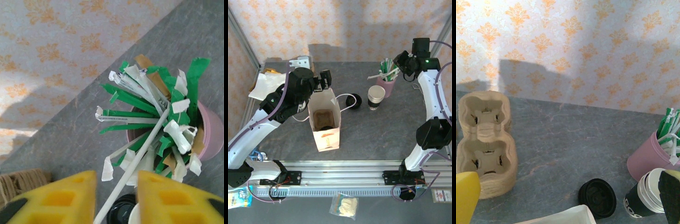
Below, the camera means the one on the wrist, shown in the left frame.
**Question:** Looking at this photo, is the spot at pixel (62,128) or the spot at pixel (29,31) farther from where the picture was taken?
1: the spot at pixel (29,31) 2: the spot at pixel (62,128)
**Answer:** 2: the spot at pixel (62,128)

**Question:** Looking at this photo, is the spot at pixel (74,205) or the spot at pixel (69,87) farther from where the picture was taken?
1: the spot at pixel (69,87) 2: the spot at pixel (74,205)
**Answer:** 1: the spot at pixel (69,87)

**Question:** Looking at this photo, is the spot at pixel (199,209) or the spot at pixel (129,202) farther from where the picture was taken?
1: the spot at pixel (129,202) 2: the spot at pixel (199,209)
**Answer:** 1: the spot at pixel (129,202)

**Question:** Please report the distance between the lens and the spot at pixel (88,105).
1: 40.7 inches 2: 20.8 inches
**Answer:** 2: 20.8 inches

